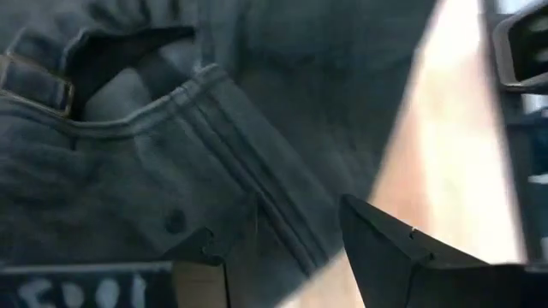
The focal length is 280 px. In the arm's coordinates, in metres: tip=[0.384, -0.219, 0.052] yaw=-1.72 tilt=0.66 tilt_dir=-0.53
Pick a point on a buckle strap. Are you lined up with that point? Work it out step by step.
Buckle strap: pixel (40, 89)
Spot straight below the gripper: (301, 205)
Offset right in the picture ≈ -0.097 m
Offset up in the picture ≈ 0.039 m
Picture right, in the arm's axes = (cos(yaw), sin(yaw)) = (cos(-1.72), sin(-1.72)) = (-0.149, -0.989)
Picture up, in the arm's axes = (-sin(yaw), cos(yaw)) = (0.989, -0.149)
Move = offset right × picture right + offset up × picture up = -0.097 × (-0.149, -0.989) + 0.039 × (0.989, -0.149) = (0.053, 0.090) m
Target = tip + move = (0.384, -0.219) + (0.053, 0.090) = (0.437, -0.129) m
Distance to move = √(0.053² + 0.090²) = 0.104 m
Lined up (within 0.02 m)? 0.104 ≥ 0.02, so no
